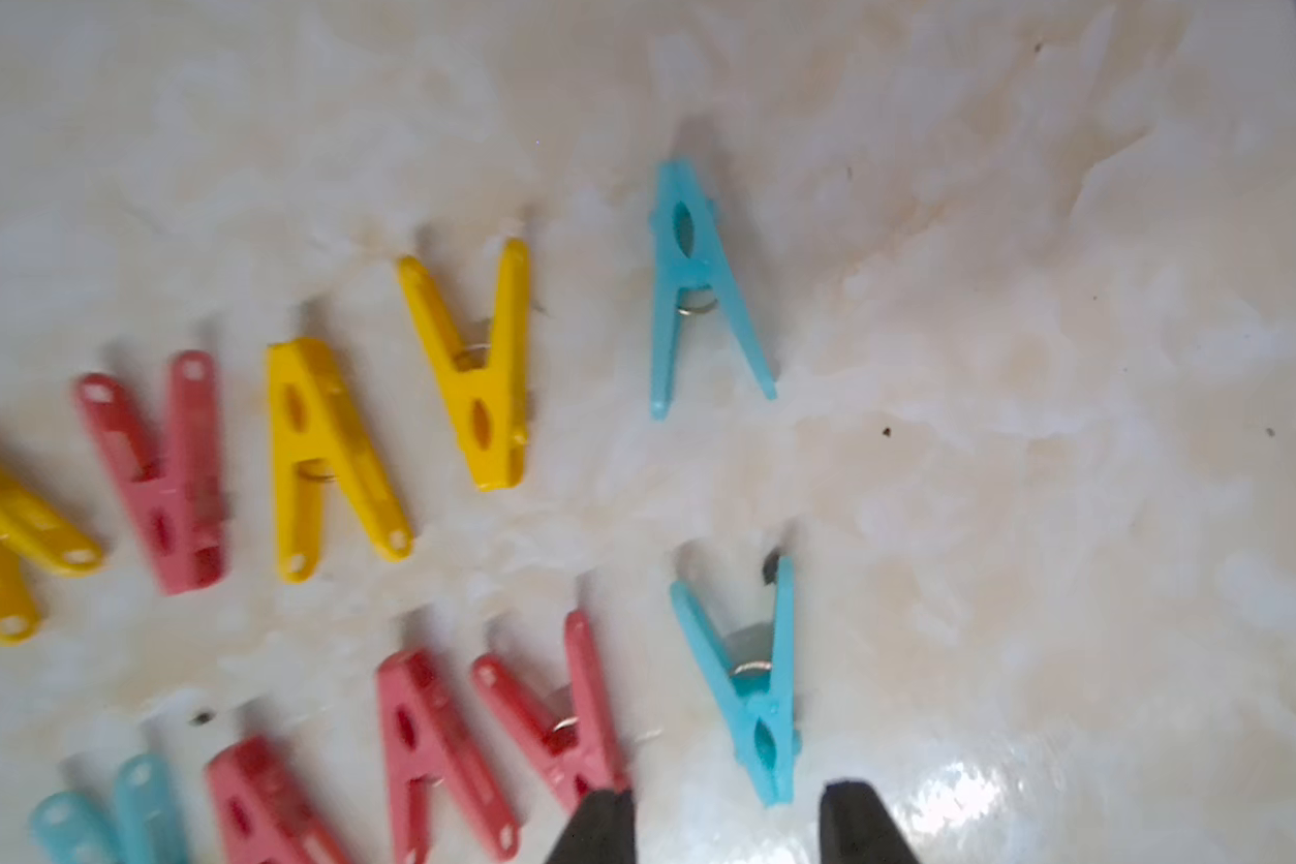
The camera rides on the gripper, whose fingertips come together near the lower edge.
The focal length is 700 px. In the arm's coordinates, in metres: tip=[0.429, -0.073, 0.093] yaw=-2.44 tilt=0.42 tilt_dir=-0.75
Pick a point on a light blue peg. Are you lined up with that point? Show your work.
Light blue peg: at (746, 686)
Where the gripper would land: (737, 651)
Gap right in the picture ≈ 0.002 m
Gap up in the picture ≈ -0.007 m
Picture right, in the arm's axes = (cos(yaw), sin(yaw)) = (cos(-2.44), sin(-2.44)) = (-0.764, -0.645)
Picture up, in the arm's axes = (-sin(yaw), cos(yaw)) = (0.645, -0.764)
Move = gap right × picture right + gap up × picture up = 0.002 × (-0.764, -0.645) + (-0.007) × (0.645, -0.764) = (-0.006, 0.004) m
Target = tip + move = (0.429, -0.073) + (-0.006, 0.004) = (0.423, -0.069) m
Distance to move = √((-0.006)² + 0.004²) = 0.007 m
Lined up (within 0.02 m)? 0.007 < 0.02, so yes
